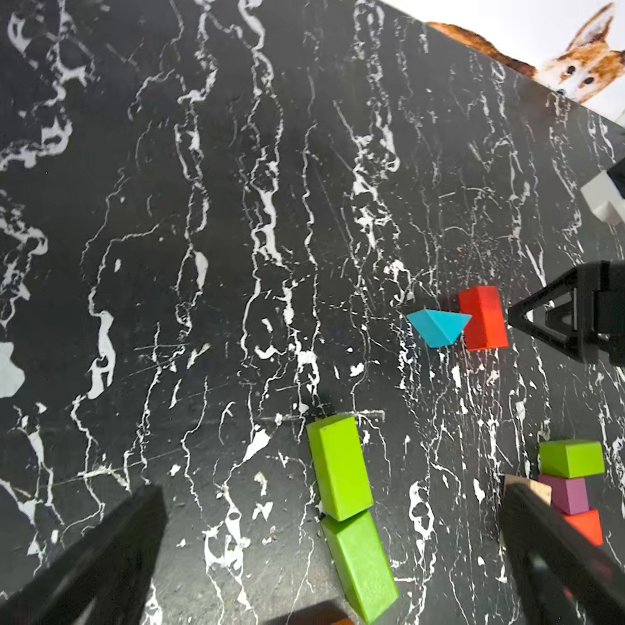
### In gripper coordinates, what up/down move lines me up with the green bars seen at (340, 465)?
Go 11.5 cm down.

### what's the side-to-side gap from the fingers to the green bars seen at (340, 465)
Close to 0.5 cm to the right.

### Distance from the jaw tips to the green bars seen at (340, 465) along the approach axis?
Approx. 10.9 cm.

